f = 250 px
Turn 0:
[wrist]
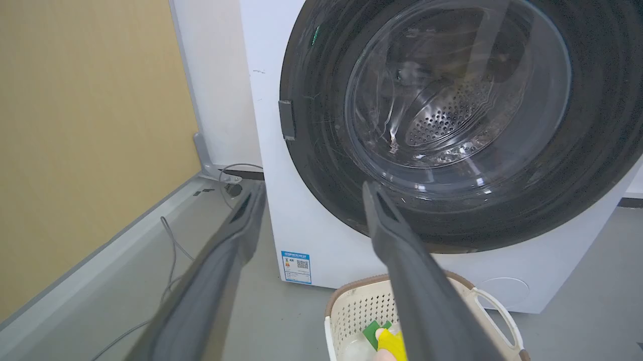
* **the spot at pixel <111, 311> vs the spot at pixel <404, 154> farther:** the spot at pixel <111, 311>
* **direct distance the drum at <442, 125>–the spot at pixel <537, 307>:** 48 cm
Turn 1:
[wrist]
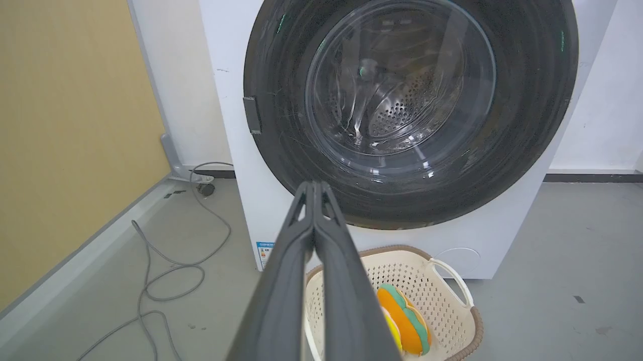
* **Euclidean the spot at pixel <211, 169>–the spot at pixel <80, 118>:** 52 cm
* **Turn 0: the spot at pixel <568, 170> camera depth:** 33 cm
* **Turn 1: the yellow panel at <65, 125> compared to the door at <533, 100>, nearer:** the door
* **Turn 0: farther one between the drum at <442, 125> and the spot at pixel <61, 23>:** the spot at pixel <61, 23>
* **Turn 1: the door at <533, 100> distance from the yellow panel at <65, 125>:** 108 cm
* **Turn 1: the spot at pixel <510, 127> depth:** 38 cm
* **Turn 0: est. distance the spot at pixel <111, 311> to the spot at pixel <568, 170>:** 102 cm
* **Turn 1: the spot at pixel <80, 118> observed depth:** 69 cm
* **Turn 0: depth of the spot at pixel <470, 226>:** 40 cm
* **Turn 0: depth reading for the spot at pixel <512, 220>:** 38 cm
